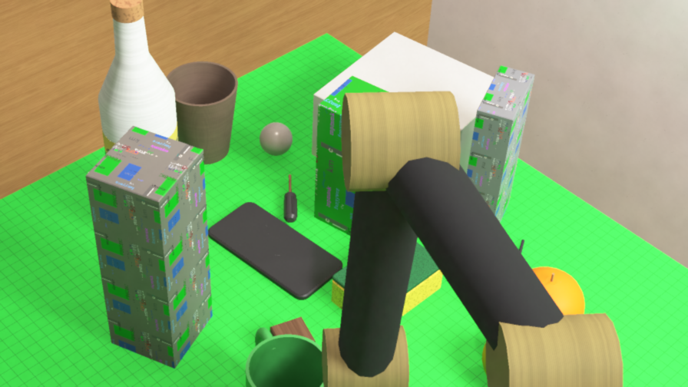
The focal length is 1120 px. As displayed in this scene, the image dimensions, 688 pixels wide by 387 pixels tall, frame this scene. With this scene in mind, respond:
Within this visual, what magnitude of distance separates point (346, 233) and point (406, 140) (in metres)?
0.618

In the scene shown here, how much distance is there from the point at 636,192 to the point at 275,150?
1.810 feet

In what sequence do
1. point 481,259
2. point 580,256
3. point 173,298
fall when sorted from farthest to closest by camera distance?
point 580,256 > point 173,298 > point 481,259

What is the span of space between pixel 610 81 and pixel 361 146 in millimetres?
949

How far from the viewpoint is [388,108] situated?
64.4 centimetres

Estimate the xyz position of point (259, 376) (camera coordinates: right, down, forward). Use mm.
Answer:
(-79, 172, 1046)

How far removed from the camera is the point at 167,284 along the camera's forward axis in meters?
1.021

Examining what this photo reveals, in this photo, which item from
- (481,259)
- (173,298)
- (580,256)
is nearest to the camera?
(481,259)

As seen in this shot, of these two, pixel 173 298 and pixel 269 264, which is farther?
pixel 269 264

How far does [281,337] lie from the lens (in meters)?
1.025

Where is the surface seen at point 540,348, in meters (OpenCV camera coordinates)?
(0.107, 0.084, 0.608)

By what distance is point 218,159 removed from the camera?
1.330 meters

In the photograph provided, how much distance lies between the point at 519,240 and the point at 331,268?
220mm

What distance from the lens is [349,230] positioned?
1.246 m

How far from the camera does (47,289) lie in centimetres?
117.4

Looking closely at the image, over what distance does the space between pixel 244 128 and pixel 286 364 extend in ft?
1.351

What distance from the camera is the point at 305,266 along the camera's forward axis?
1204mm

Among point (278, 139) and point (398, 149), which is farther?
point (278, 139)

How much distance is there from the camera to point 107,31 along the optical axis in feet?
9.492

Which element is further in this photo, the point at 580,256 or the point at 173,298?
the point at 580,256

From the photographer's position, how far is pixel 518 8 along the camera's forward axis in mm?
1572

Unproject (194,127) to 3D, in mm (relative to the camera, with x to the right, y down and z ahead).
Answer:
(-171, -75, 1279)

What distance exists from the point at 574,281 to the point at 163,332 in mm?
414
